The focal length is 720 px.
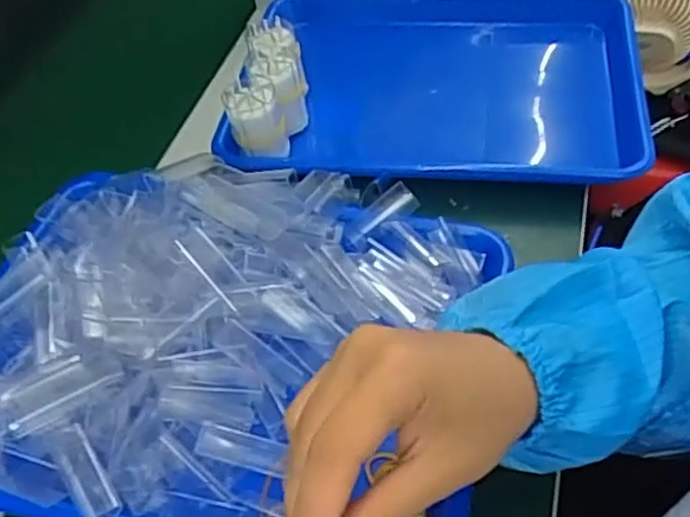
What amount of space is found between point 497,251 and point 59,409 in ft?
0.904

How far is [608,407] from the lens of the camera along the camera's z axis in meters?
0.295

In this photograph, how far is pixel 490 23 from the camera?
680mm

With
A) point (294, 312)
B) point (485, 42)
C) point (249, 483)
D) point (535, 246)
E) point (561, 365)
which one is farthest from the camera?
point (485, 42)

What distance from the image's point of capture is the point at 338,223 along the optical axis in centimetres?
49.4

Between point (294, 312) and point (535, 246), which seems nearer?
point (294, 312)

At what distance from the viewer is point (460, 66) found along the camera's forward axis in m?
0.702

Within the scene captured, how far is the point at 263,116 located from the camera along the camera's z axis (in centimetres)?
53.8

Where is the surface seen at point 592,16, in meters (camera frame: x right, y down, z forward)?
(0.225, -0.220, 0.650)

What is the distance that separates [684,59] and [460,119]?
0.543 metres

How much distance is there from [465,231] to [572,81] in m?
0.281

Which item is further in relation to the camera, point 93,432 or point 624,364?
point 93,432

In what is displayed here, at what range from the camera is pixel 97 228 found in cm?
47.6

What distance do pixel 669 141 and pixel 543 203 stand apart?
559 millimetres

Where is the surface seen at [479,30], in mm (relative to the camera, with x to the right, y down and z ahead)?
(128, -216, 685)

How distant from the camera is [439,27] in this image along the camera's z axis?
68.5 cm

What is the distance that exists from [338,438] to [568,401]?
0.109 meters

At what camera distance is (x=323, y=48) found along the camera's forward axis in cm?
70.3

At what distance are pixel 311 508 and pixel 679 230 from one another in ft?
0.911

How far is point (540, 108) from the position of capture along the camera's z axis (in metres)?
0.687

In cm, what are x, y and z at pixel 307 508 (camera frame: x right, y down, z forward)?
(-1.2, 8.1, 23.4)

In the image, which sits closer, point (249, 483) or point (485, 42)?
point (249, 483)

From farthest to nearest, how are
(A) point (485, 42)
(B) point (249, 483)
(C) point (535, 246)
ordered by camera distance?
1. (A) point (485, 42)
2. (C) point (535, 246)
3. (B) point (249, 483)
